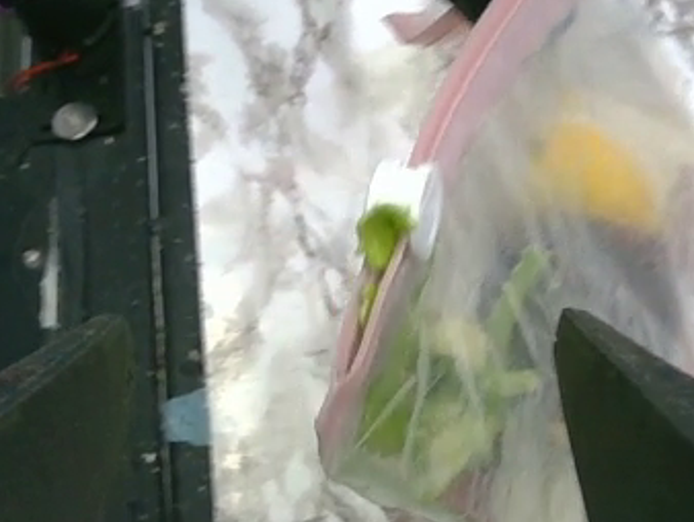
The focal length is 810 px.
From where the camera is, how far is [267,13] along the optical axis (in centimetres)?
58.1

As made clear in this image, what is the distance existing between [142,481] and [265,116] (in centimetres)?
24.5

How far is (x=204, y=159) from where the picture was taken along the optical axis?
1.775 feet

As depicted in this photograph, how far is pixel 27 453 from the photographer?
99 mm

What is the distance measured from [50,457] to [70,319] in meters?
0.424

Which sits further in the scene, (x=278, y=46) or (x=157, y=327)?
(x=278, y=46)

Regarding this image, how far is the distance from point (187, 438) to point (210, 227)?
0.434 feet

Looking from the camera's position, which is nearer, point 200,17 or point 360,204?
point 360,204

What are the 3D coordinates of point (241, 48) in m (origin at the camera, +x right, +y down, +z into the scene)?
(-0.075, -0.152, 0.572)

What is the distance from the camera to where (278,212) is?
0.518 meters

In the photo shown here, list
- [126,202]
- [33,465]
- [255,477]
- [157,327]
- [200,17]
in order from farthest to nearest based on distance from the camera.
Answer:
[200,17] > [126,202] > [157,327] > [255,477] > [33,465]

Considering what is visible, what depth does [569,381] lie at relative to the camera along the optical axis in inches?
4.56

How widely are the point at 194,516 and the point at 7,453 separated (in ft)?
1.285

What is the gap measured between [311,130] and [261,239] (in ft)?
0.274

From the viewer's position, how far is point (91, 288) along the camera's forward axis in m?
0.516

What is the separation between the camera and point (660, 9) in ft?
1.766

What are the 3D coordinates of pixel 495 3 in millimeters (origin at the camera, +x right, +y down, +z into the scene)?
(31, -53, 163)

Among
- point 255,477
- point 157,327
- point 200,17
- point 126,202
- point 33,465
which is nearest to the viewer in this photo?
point 33,465

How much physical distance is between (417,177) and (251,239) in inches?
14.86

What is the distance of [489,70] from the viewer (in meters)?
0.157

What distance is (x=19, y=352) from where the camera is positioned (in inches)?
19.79

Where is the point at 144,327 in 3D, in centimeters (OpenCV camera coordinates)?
(-12.4, 4.0, 50.2)

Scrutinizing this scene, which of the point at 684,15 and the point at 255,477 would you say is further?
the point at 684,15
